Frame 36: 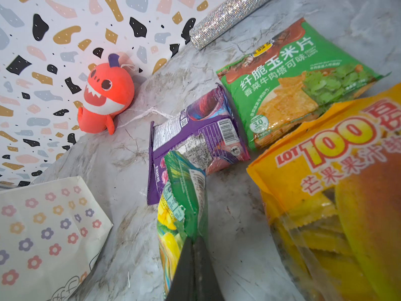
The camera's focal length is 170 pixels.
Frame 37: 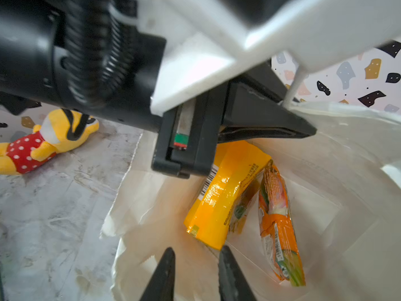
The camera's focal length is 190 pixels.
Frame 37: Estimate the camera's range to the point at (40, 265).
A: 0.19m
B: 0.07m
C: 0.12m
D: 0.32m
D: 0.32m

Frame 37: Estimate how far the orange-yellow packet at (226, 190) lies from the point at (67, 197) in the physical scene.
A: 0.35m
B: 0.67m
A: 0.35m

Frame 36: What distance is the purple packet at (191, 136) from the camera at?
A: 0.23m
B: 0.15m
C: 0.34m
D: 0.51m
A: 0.23m

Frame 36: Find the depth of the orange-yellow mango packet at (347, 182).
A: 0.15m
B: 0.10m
B: 0.10m

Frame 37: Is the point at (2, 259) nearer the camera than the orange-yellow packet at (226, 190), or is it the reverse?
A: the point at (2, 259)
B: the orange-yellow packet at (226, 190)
B: the orange-yellow packet at (226, 190)

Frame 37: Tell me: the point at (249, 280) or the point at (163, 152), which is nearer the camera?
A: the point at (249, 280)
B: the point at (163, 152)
B: the point at (163, 152)

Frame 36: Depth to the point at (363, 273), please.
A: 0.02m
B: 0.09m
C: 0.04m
B: 0.09m

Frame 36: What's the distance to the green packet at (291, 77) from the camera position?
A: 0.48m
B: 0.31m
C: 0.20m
C: 0.20m

